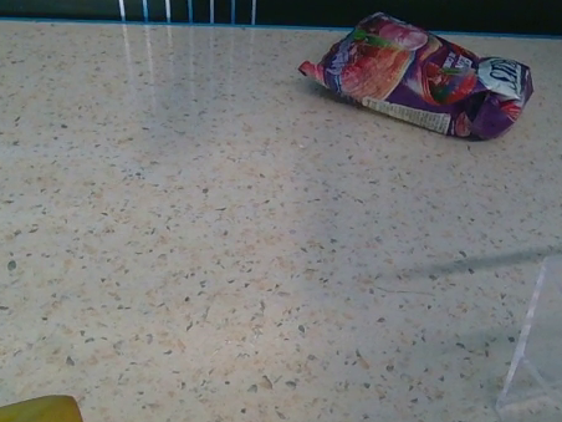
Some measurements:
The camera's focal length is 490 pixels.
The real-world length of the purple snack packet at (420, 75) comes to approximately 131 millimetres.
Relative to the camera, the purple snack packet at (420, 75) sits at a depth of 299 millimetres.
